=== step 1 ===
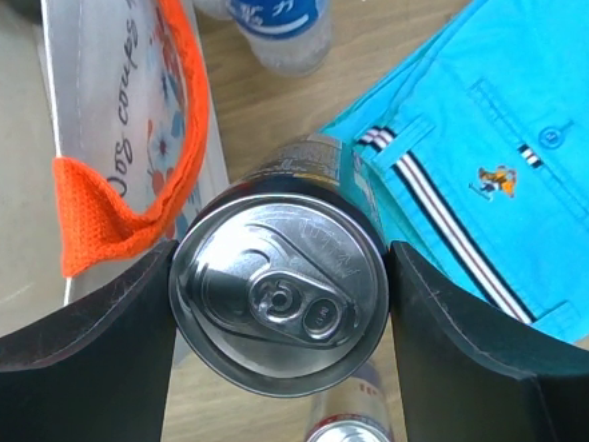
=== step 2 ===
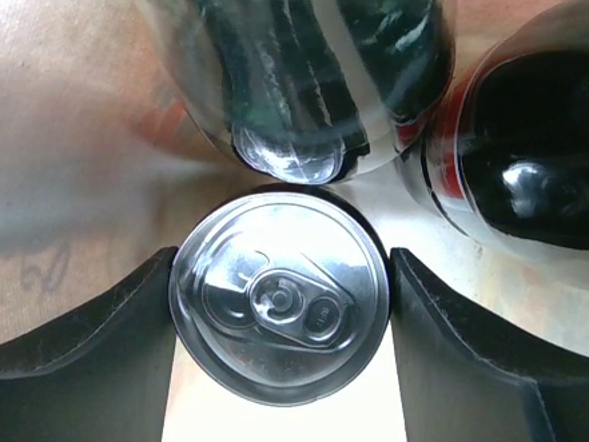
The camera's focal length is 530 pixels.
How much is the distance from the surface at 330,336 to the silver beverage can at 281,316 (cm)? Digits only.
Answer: 1.3
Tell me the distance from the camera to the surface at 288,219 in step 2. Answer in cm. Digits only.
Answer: 12.3
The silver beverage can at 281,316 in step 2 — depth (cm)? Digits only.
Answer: 12.6
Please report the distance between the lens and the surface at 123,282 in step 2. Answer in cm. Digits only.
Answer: 11.4
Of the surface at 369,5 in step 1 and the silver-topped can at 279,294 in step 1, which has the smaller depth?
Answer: silver-topped can at 279,294 in step 1
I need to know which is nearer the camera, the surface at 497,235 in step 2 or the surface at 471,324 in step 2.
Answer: surface at 471,324 in step 2
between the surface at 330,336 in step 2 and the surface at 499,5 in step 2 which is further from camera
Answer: surface at 330,336 in step 2
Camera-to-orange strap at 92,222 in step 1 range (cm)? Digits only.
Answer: 16.4
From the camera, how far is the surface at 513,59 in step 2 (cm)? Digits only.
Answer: 9.2
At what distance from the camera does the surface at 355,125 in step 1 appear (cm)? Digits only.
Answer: 39.0
